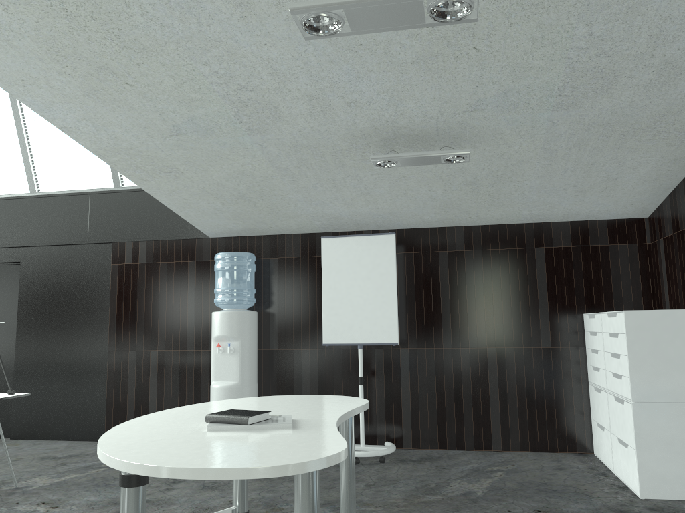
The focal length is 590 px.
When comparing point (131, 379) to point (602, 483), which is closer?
point (602, 483)

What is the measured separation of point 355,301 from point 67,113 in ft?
8.77

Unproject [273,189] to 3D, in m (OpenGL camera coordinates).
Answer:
(-0.54, 0.52, -4.62)

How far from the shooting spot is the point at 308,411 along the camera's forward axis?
251cm

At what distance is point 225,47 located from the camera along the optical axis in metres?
2.88

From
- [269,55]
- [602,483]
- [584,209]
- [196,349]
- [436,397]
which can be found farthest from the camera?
[196,349]

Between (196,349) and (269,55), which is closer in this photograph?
(269,55)

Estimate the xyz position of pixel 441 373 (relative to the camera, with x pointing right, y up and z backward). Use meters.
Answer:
(0.89, -1.05, -5.30)

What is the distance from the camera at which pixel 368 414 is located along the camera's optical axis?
5393 millimetres

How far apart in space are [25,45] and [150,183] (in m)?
1.71

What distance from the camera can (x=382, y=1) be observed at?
74.8 inches

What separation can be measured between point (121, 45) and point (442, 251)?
338 cm

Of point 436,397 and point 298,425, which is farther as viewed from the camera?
point 436,397

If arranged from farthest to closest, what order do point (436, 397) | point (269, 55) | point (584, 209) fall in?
point (436, 397) > point (584, 209) > point (269, 55)

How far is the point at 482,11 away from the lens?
2.61 meters

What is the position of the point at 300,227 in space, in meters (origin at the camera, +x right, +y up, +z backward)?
(-0.40, 0.27, -5.53)

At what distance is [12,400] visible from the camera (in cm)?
610

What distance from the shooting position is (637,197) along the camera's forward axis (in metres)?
4.67

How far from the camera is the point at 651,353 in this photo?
12.4ft

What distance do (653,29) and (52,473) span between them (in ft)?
16.3

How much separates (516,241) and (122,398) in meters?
4.07

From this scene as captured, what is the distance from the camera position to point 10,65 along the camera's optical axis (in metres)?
3.04

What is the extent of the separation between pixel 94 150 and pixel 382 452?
3.14 m
